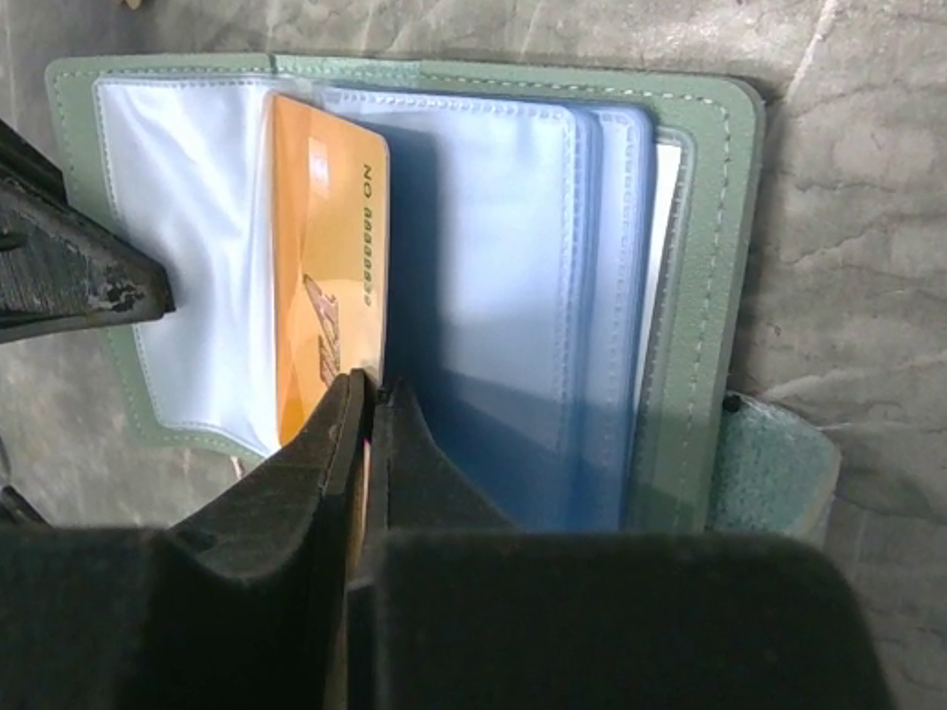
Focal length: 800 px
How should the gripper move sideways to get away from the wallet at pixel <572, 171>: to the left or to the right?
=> Left.
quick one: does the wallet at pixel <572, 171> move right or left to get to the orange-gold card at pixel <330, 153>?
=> Left.
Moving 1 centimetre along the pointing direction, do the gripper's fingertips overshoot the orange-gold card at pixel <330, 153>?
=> No.
